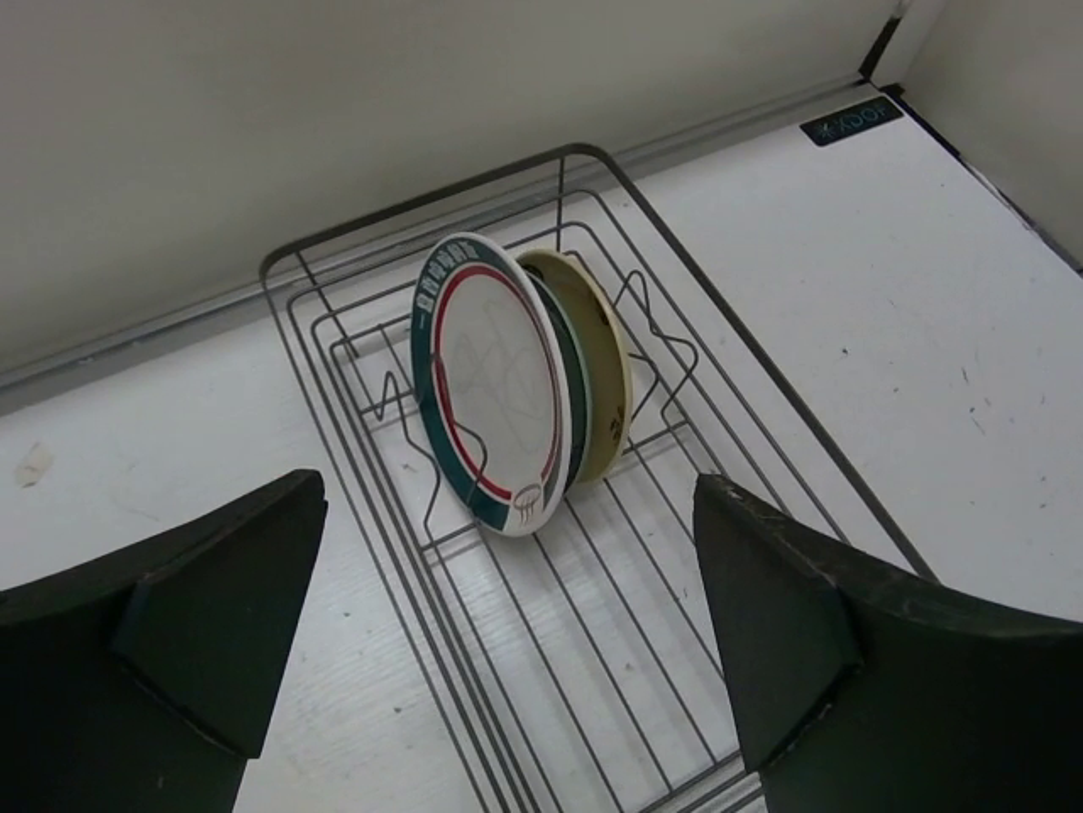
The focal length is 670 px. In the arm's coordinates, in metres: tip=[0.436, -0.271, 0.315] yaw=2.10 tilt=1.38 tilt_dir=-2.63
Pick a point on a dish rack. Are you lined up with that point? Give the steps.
Dish rack: pixel (562, 642)
Where the gripper would land, going straight down: (492, 667)
Offset right in the picture: about 0.044 m
Offset up in the picture: about 0.015 m
Picture right, in the arm's axes = (cos(yaw), sin(yaw)) = (cos(2.10), sin(2.10)) = (-0.505, 0.863)
Picture up, in the arm's axes = (-sin(yaw), cos(yaw)) = (-0.863, -0.505)
Move = offset right * picture right + offset up * picture up = 0.044 * (-0.505, 0.863) + 0.015 * (-0.863, -0.505) = (-0.035, 0.030) m
Target = tip + move = (0.436, -0.271) + (-0.035, 0.030) = (0.401, -0.241) m
Distance to move = sqrt((-0.035)^2 + 0.030^2) = 0.046 m
Lined up (within 0.02 m)? 0.046 >= 0.02, so no
